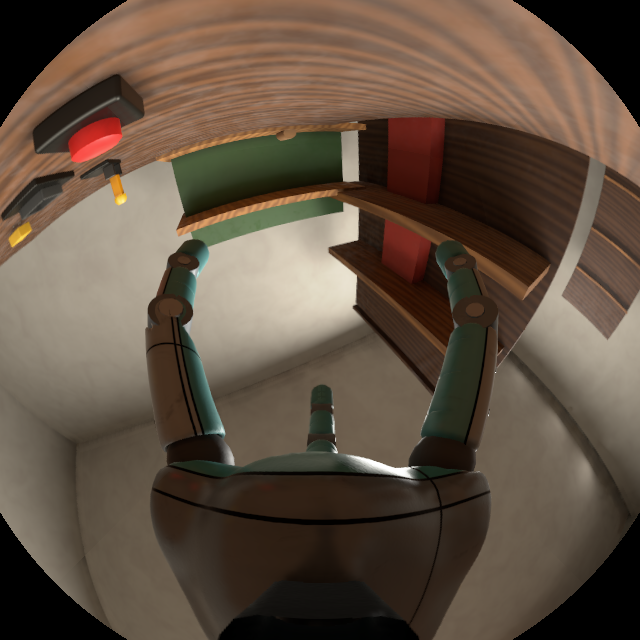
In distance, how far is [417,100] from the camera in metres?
0.243

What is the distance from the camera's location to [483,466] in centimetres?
162.6

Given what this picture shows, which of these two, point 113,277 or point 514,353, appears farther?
point 514,353

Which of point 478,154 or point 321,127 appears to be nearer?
point 478,154

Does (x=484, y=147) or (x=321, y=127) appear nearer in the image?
(x=484, y=147)

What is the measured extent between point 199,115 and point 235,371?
8.153 ft

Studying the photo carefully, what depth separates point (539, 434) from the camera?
164.4cm

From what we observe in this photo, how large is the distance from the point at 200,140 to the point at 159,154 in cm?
15.4

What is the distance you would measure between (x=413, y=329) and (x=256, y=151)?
4.324 feet

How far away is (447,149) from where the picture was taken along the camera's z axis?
622 millimetres

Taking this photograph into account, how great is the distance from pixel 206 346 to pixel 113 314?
97.4cm

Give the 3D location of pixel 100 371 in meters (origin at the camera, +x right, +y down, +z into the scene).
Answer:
(-2.268, 0.532, 1.489)

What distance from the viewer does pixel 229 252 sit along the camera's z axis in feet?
5.227

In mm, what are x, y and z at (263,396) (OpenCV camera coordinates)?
(-683, 925, 2556)

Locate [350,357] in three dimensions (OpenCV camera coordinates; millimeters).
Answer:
(401, 493, 2915)

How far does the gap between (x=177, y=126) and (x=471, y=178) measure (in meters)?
0.940

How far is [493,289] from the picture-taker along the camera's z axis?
72.0 centimetres

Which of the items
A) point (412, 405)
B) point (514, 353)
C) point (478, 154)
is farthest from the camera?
point (514, 353)

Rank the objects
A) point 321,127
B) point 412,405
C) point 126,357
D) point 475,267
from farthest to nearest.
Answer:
point 412,405 → point 126,357 → point 321,127 → point 475,267

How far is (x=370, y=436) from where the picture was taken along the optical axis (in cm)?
212.4

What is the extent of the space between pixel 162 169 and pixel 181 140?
0.959 m

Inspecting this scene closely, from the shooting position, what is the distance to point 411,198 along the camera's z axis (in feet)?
2.754

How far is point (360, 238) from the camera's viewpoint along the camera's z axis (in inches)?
58.67
